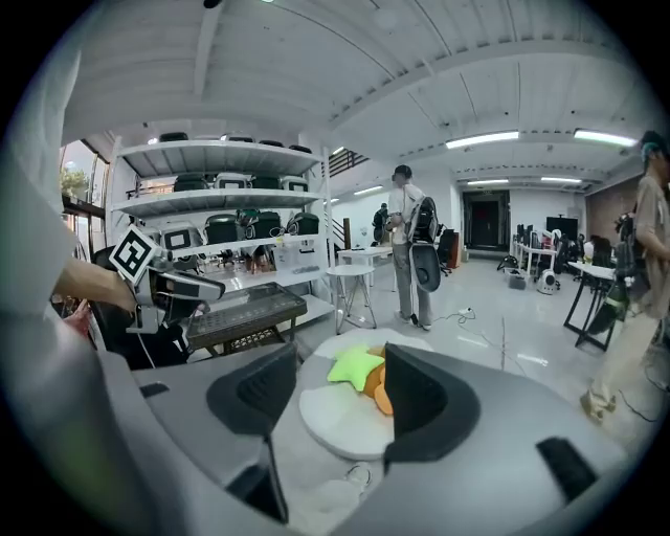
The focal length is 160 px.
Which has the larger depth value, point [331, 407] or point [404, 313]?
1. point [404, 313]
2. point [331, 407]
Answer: 1.
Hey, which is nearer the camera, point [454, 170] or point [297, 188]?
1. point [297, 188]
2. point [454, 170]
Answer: 1.
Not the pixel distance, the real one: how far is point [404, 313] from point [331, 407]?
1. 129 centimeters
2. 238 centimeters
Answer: 1.
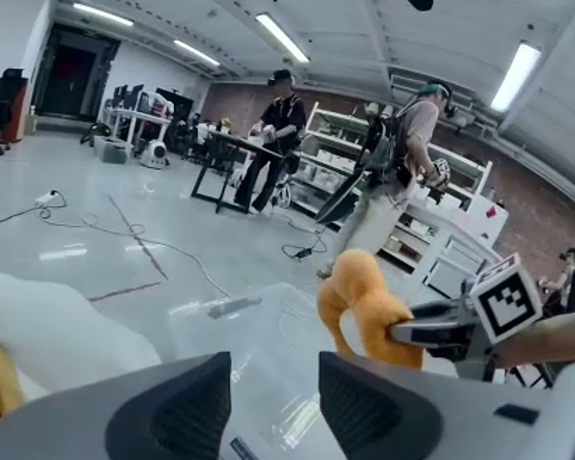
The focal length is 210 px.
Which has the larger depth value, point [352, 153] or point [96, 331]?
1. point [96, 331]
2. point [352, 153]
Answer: 2.
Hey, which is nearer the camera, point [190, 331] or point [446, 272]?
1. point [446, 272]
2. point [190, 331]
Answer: 2.
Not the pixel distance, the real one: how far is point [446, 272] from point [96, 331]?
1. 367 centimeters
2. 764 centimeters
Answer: 1.
